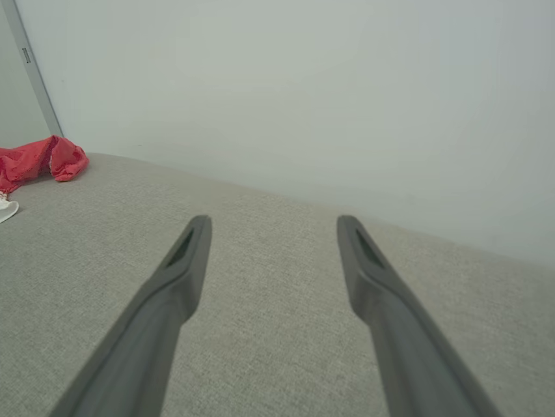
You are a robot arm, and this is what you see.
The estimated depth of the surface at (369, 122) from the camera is 49.6 centimetres.
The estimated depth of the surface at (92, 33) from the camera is 68.4 centimetres.
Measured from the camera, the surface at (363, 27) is 43.8 centimetres away.
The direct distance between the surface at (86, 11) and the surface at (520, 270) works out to 89.1 centimetres.
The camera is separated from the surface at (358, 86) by 47.9 centimetres.
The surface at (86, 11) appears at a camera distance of 66.3 centimetres.
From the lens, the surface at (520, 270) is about 30.1 centimetres away.
